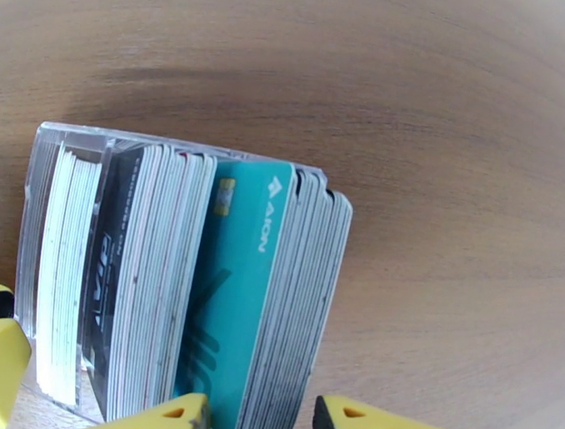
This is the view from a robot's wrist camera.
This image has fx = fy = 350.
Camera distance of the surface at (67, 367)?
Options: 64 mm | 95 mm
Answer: 95 mm
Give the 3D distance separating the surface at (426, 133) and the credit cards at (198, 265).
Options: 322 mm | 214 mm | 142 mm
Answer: 142 mm
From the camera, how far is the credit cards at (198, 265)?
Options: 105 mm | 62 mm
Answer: 105 mm
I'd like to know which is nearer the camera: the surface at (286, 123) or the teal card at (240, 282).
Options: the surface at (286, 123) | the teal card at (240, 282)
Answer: the teal card at (240, 282)
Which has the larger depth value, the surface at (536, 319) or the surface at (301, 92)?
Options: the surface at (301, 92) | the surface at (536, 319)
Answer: the surface at (536, 319)
